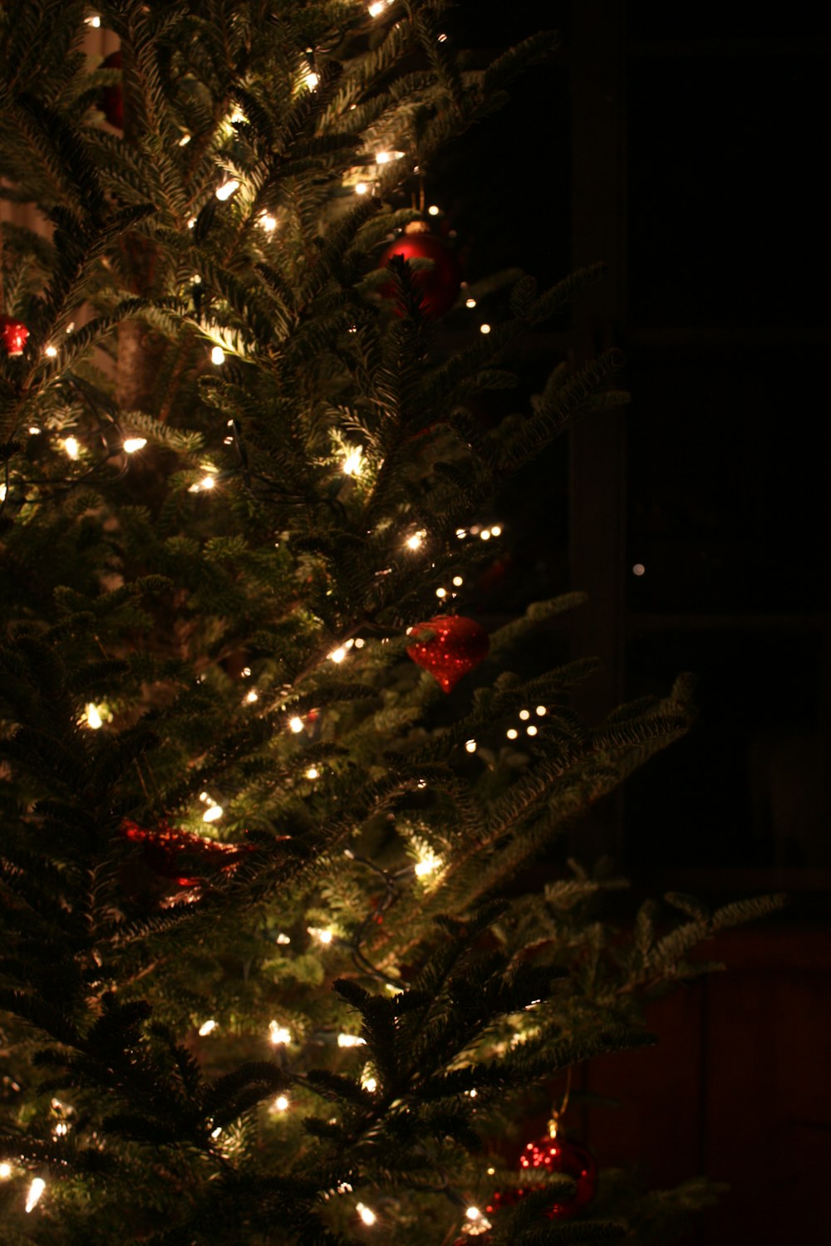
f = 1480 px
**Question:** Please tell me how long the red bauble seen at column 184, row 852 is. Answer in centimetres. Digits only.
**Answer:** 7.6

**Question:** Measure the width of the round red ornament seen at column 426, row 278 from the image. Answer in centimetres. Digits only.
**Answer:** 6.7

**Question:** What distance separates the round red ornament seen at column 426, row 278 from the camera, in centimetres? Digits only.
**Answer:** 119.7

**Question:** From the camera, how far is the red bauble seen at column 184, row 852, in centimetres? Digits only.
**Answer:** 89.9

